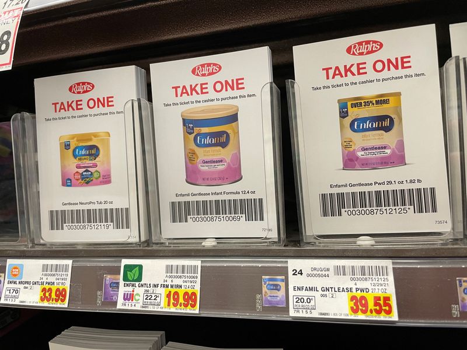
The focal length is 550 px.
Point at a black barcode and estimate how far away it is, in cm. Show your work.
Pixel: (379, 200)
Edge pixels: (319, 202), (435, 198)
Size in pixels = sqrt((435 - 319)**2 + (202 - 198)**2) = 116 px
Real size ~ 8.7 cm
Distance from the camera = focal length * real size / size in pixels = 550 * 8.7 / 116 = 41.2 cm
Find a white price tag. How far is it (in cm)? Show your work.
Pixel: (342, 289)
Edge pixels: (288, 287), (394, 291)
Size in pixels = sqrt((394 - 288)**2 + (291 - 287)**2) = 106 px
Real size ~ 7.5 cm
Distance from the camera = focal length * real size / size in pixels = 550 * 7.5 / 106 = 38.9 cm
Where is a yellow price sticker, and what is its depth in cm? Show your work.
Pixel: (370, 304)
Edge pixels: (348, 301), (392, 306)
Size in pixels = sqrt((392 - 348)**2 + (306 - 301)**2) = 44 px
Real size ~ 3.1 cm
Distance from the camera = focal length * real size / size in pixels = 550 * 3.1 / 44 = 38.8 cm
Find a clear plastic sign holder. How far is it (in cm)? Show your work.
Pixel: (271, 182)
Edge pixels: (145, 185), (281, 170)
Size in pixels = sqrt((281 - 145)**2 + (185 - 170)**2) = 137 px
Real size ~ 11.0 cm
Distance from the camera = focal length * real size / size in pixels = 550 * 11.0 / 137 = 44.2 cm
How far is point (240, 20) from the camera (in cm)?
52.2
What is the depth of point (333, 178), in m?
0.425
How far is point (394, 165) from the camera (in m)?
0.411
